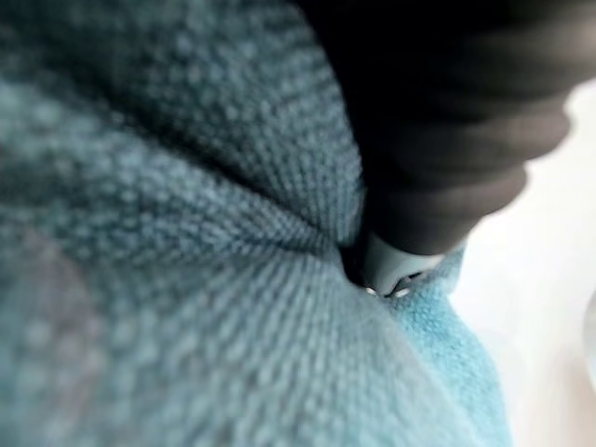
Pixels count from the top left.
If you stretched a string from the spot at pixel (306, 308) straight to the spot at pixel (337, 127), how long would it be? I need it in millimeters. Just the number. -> 40
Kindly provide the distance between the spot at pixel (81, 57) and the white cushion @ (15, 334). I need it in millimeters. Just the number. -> can't see any white cushion
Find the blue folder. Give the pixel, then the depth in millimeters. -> not in view
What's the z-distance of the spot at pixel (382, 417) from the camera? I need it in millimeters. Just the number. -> 63
